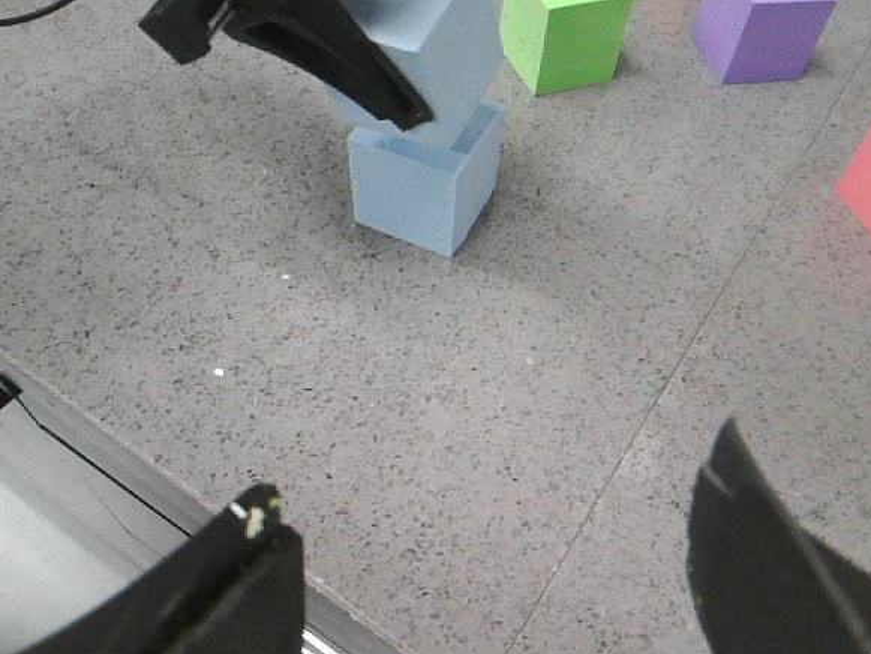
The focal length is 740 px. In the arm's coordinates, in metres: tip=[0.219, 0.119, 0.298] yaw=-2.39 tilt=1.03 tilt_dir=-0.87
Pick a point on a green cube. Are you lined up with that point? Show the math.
Green cube: pixel (564, 32)
Going straight down, the gripper lands: below the picture
Error right in the picture ≈ 0.061 m
Error up in the picture ≈ 0.379 m
Picture right, in the arm's axes = (cos(yaw), sin(yaw)) = (cos(-2.39), sin(-2.39)) = (-0.731, -0.683)
Picture up, in the arm's axes = (-sin(yaw), cos(yaw)) = (0.683, -0.731)
Move = error right × picture right + error up × picture up = 0.061 × (-0.731, -0.683) + 0.379 × (0.683, -0.731) = (0.214, -0.319) m
Goal = tip + move = (0.219, 0.119) + (0.214, -0.319) = (0.433, -0.200) m
Length of the move = √(0.214² + (-0.319)²) = 0.384 m
Lined up (within 0.02 m)? 0.384 ≥ 0.02, so no
